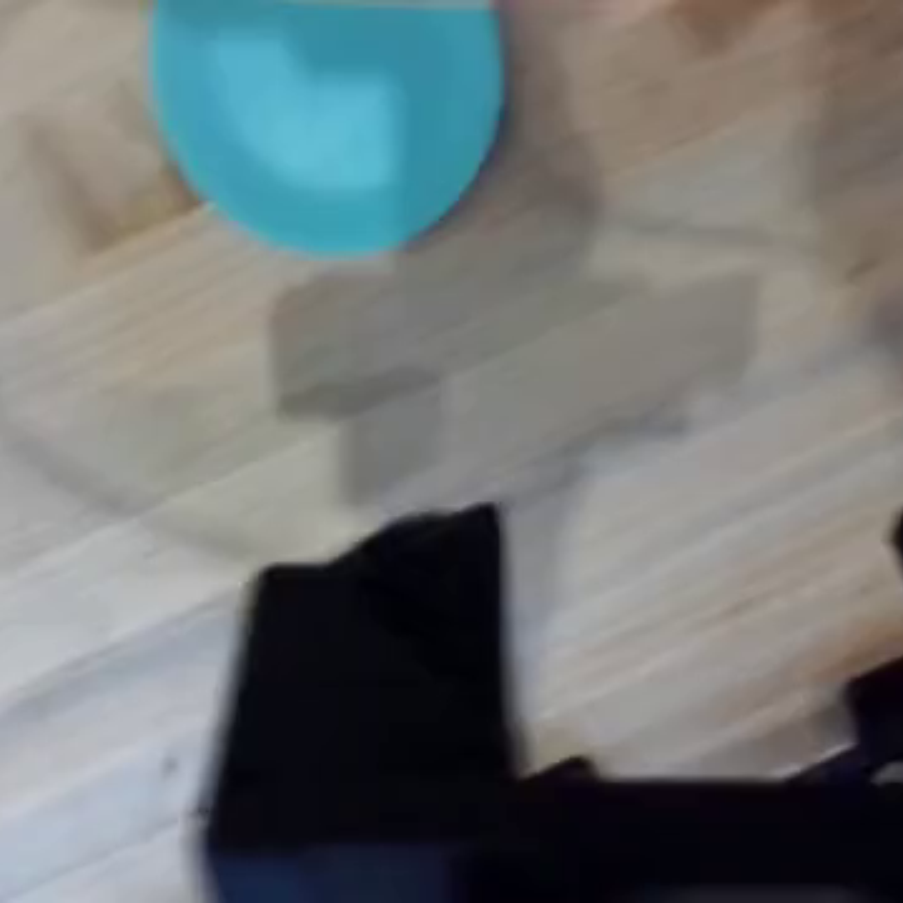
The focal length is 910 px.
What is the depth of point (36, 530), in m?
0.35
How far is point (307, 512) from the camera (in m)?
0.36
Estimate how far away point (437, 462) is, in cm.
36.8
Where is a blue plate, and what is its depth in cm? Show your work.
Location: (329, 101)
Edge pixels: (161, 127), (495, 127)
Size in the image = 495 − 161 = 334 px
Actual size ≈ 11.1 cm
Depth = focal length × actual size ÷ size in the image = 910 × 11.1 ÷ 334 = 30.2 cm
